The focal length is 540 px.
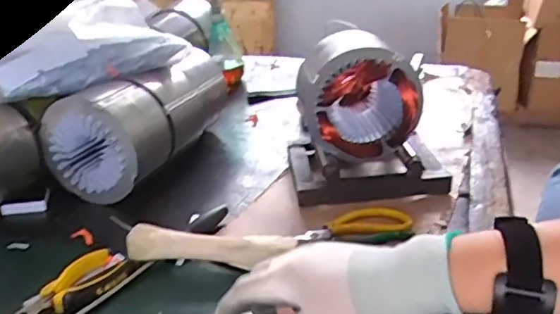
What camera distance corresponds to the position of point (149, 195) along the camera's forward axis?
0.859 m

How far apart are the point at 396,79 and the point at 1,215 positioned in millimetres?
563

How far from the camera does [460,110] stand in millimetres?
1004

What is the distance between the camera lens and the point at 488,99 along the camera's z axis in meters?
1.083

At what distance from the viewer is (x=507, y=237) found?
0.358 meters

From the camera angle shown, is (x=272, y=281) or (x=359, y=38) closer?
(x=272, y=281)

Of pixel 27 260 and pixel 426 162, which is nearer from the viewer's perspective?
pixel 27 260

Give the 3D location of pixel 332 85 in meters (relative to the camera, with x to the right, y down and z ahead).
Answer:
(0.069, -0.094, 0.699)

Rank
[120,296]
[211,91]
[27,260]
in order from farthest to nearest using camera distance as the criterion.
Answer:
1. [211,91]
2. [27,260]
3. [120,296]

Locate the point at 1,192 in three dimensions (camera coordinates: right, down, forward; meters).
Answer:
(-0.388, 0.050, 0.745)

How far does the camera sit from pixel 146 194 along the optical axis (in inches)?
33.71

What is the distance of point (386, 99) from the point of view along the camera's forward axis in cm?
70.7

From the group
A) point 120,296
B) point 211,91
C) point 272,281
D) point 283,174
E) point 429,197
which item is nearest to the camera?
point 272,281

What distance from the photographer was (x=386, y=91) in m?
0.702

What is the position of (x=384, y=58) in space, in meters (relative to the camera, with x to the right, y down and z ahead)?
(0.137, -0.128, 0.698)

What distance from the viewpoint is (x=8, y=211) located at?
732 millimetres

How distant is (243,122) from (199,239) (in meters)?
0.504

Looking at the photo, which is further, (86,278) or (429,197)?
(429,197)

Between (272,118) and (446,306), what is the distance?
2.306 ft

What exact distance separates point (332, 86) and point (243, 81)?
590 millimetres

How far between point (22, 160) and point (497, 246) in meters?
0.604

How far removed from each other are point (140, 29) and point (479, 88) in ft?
2.392

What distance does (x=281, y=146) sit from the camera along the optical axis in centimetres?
93.4
